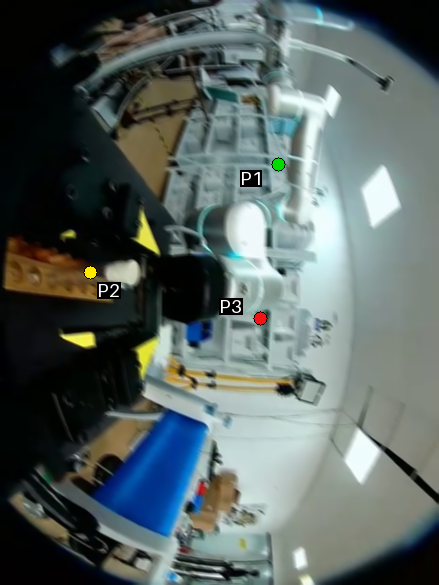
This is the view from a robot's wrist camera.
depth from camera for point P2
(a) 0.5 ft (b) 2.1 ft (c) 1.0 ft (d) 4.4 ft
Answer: (a)
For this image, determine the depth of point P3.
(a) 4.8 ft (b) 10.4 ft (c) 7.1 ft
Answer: (c)
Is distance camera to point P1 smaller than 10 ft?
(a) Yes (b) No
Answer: (a)
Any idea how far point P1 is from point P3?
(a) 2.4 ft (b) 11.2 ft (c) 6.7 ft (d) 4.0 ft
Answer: (c)
